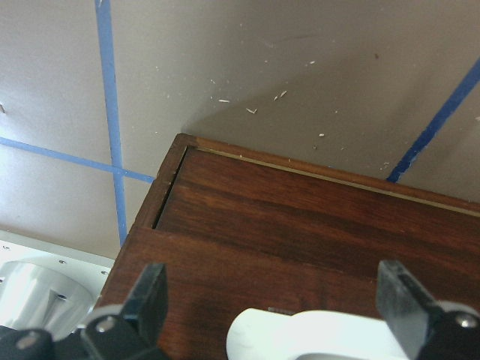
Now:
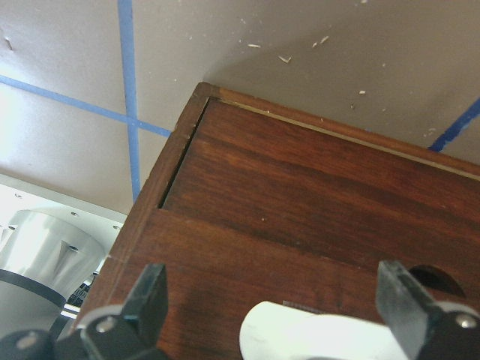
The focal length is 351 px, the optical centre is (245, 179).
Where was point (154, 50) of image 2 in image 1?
[136, 108]
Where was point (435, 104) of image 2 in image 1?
[385, 142]
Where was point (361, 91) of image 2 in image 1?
[321, 134]
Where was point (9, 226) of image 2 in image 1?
out of view
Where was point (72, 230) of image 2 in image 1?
[60, 278]
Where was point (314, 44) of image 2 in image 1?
[275, 98]
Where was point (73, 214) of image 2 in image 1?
[61, 262]
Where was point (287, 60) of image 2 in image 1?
[253, 111]
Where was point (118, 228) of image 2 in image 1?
[106, 273]
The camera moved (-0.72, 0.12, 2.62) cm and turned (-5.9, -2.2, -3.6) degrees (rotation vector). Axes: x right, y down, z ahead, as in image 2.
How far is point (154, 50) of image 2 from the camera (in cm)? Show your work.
Match in image 1: (136, 108)
Lens distortion: small
Without the rotation = (136, 108) rotated by (5.9, 2.2, 3.6) degrees = (154, 64)
Disparity in y = 64 - 50 = 14 px
Pixels from centre = 64 - 179 = -115 px
Depth = (focal length * move down - pixels from centre * move ahead) / disparity = (351 * 0.12 - (-115) * 2.62) / 14 = (42.12 - (-301.3)) / 14 = 343.42 / 14 = 24.5 cm
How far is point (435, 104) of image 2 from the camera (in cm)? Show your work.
Match in image 1: (385, 142)
Lens distortion: small
Without the rotation = (385, 142) rotated by (5.9, 2.2, 3.6) degrees = (406, 114)
Disparity in x = 406 - 435 = -29 px
Pixels from centre = 406 - 245 = 161 px
Depth = (focal length * move right - pixels from centre * move ahead) / disparity = (351 * (-0.72) - 161 * 2.62) / (-29) = (-252.72 - 421.82) / (-29) = -674.54 / (-29) = 23.3 cm
